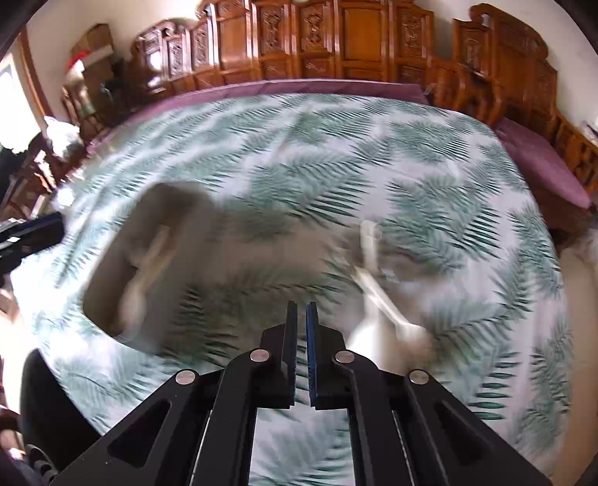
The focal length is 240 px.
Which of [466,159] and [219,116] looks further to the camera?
[219,116]

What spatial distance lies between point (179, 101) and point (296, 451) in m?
1.598

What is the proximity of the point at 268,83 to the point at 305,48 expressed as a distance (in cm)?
27.9

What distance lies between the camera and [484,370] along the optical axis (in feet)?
0.511

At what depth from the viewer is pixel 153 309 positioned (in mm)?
191

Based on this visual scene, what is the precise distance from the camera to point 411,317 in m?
0.204

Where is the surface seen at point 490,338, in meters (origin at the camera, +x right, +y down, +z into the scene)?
(0.200, 0.097, 0.173)

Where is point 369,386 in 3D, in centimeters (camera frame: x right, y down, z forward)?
(2.2, 4.4, 6.2)

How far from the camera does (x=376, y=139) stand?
38.8 cm

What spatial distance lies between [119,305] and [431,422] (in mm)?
341

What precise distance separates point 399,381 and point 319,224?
8.88 inches

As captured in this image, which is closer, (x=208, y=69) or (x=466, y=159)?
(x=466, y=159)

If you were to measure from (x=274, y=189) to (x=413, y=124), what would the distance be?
34.8 cm

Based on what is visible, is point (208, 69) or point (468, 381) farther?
point (208, 69)

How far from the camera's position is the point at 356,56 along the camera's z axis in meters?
0.886

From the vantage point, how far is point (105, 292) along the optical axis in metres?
0.229

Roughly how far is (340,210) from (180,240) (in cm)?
19.0

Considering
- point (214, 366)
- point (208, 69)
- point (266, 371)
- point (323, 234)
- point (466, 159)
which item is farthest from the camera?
point (208, 69)

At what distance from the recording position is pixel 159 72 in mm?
1155

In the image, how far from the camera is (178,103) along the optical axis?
1.105 metres

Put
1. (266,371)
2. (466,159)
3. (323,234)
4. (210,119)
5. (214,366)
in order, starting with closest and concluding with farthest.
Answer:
(266,371), (214,366), (323,234), (466,159), (210,119)

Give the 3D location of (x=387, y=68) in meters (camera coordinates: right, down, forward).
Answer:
(0.431, -0.860, 0.877)

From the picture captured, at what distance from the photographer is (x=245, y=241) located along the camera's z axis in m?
0.279
